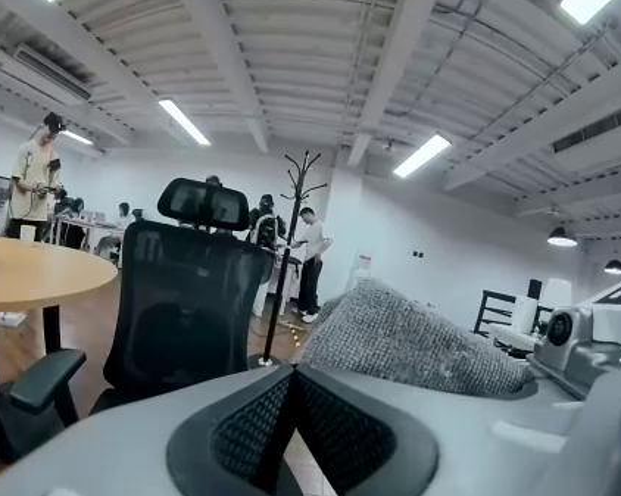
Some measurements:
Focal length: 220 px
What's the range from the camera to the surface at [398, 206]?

around 156.3 in

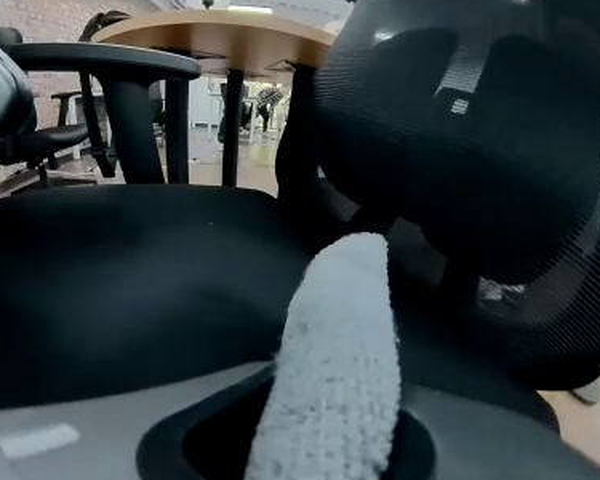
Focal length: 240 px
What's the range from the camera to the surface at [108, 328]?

around 4.4 in

